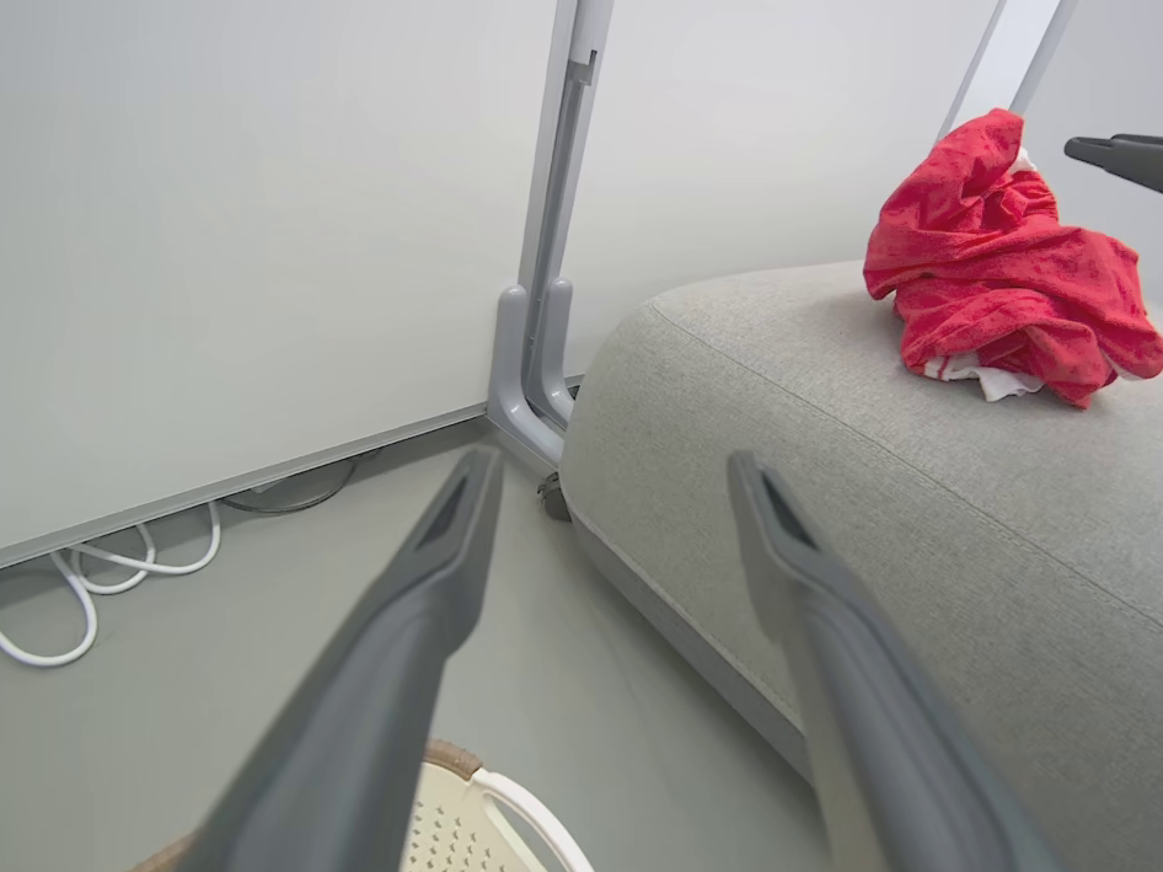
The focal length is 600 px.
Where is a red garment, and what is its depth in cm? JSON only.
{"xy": [1019, 290], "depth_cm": 39.2}
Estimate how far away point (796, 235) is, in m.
1.157
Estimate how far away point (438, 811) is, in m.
0.356
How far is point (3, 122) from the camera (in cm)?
34.6
